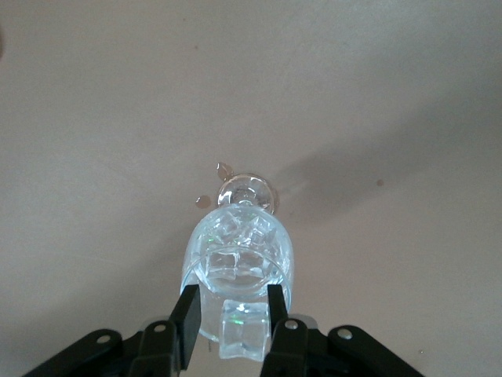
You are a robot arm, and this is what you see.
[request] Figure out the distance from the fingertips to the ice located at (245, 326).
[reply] 1.6cm
